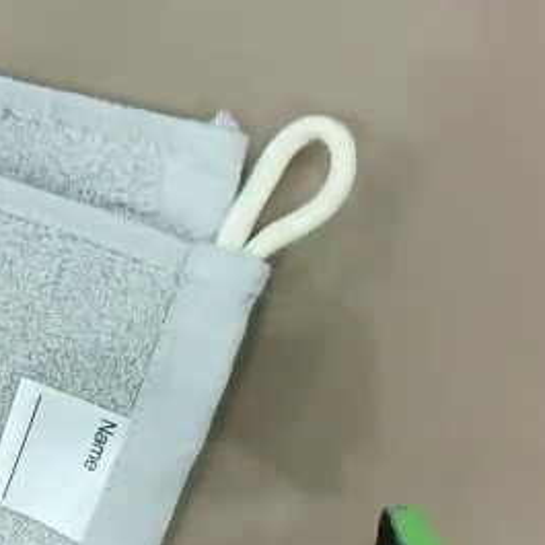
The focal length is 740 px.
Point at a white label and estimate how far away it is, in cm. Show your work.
Pixel: (56, 449)
Edge pixels: (0, 439), (105, 481)
Size in pixels = √((105 − 0)² + (481 − 439)²) = 113 px
True size ≈ 2.7 cm
Depth = focal length × true size / size in pixels = 740 × 2.7 / 113 = 17.7 cm
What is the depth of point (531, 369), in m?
0.16
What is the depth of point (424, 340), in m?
0.16
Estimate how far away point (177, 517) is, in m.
0.17
